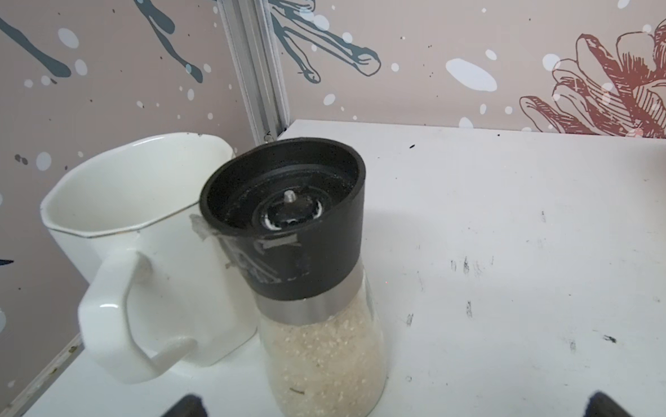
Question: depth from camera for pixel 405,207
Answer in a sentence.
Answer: The camera is separated from pixel 405,207 by 33.4 cm.

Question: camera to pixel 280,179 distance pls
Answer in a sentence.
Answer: Seen from the camera, pixel 280,179 lies at a depth of 17.4 cm.

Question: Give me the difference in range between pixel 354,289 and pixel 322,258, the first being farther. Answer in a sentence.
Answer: The front-to-back separation from pixel 322,258 back to pixel 354,289 is 2.7 cm.

